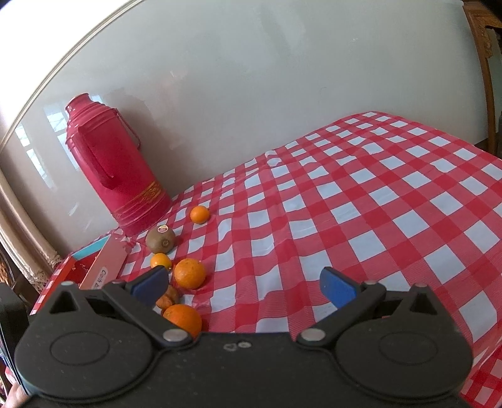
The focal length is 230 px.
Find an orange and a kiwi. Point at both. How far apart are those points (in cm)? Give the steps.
Orange: pixel (189, 272), depth ≈ 27.1 cm
Kiwi: pixel (161, 238), depth ≈ 37.6 cm
Offset in the image plane ≈ 7.9 cm
Depth offset = 37.6 - 27.1 = 10.5 cm
Distance = √(offset in the image plane² + depth offset²) = √(7.9² + 10.5²) = 13.1 cm
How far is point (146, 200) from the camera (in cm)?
51.8
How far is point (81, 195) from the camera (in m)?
0.653
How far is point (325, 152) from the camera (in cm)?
43.6
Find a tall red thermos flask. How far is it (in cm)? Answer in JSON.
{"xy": [100, 143], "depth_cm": 42.4}
